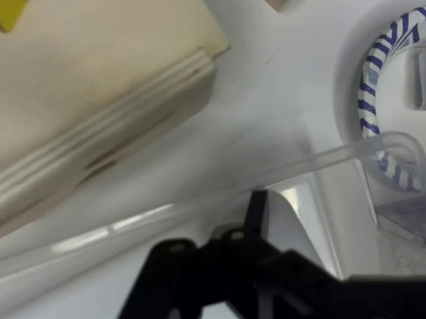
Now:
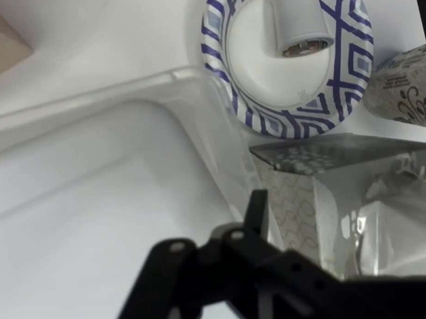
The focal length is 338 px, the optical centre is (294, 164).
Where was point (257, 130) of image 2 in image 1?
[403, 185]
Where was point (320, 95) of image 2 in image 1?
out of view
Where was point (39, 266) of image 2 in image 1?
hidden
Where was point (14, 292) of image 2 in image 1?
out of view
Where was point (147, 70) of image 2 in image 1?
[297, 122]
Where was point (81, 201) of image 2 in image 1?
hidden
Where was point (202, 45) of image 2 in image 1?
[359, 101]
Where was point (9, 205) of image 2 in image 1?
hidden
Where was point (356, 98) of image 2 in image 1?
out of view
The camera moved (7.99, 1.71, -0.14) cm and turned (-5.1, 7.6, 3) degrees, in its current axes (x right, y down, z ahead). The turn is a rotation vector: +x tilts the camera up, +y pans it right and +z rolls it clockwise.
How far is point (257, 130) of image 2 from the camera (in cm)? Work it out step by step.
In image 1: (403, 185)
Lens distortion: small
Corrected for the turn = (403, 185) rotated by (5.1, -7.6, -3) degrees = (355, 150)
Parallax in x = 355 - 257 = 98 px
Pixels from centre = 355 - 294 = 61 px
Depth = (focal length * move right - pixels from centre * move ahead) / parallax = (338 * 7.99 - 61 * (-0.14)) / 98 = (2700.62 - (-8.54)) / 98 = 2709.16 / 98 = 27.6 cm
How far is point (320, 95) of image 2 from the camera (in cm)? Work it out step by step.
In image 1: out of view, so can't triangulate
Depth ~ 32.5 cm
